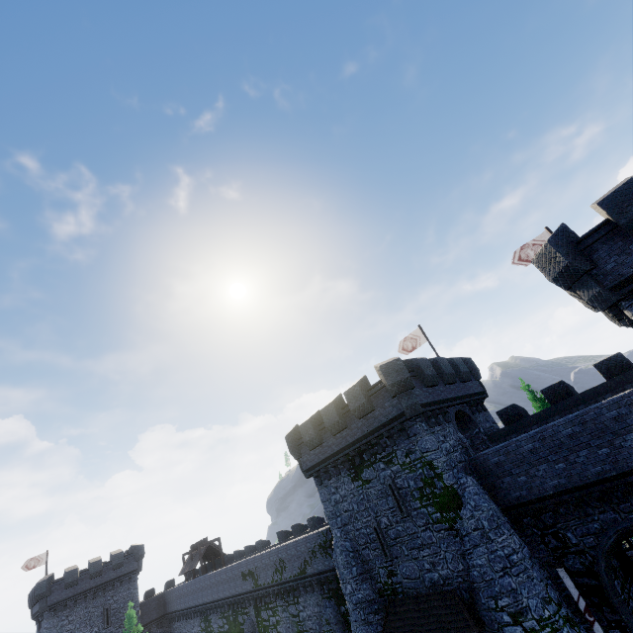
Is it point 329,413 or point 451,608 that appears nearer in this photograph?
point 451,608

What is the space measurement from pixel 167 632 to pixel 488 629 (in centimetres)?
5214

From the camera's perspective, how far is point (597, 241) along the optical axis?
39.1ft

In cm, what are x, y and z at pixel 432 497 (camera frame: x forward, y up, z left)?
(1612, -925, -592)

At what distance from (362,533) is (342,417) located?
6795 mm

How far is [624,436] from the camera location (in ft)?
43.5

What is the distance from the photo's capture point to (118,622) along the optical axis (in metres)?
40.6

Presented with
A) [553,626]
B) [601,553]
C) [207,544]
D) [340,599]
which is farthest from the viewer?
[207,544]

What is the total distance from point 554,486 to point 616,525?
233cm

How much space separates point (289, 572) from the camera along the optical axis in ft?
89.4

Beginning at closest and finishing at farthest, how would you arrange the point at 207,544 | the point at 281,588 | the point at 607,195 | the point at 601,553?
1. the point at 607,195
2. the point at 601,553
3. the point at 281,588
4. the point at 207,544

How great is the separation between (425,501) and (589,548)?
6.96 metres

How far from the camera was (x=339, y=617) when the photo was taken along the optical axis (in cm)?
2333

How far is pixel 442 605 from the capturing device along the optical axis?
14.9 metres

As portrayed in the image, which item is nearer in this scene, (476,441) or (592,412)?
(592,412)

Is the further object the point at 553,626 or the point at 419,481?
the point at 419,481

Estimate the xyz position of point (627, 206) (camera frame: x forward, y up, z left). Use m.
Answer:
(11.02, 3.84, -10.83)

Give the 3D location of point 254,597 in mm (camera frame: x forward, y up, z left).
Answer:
(30719, -27311, 6000)

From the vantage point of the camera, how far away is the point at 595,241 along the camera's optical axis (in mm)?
11945

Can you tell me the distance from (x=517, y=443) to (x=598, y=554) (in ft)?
16.3

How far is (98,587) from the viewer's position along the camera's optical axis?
4122 centimetres

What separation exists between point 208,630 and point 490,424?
136 ft
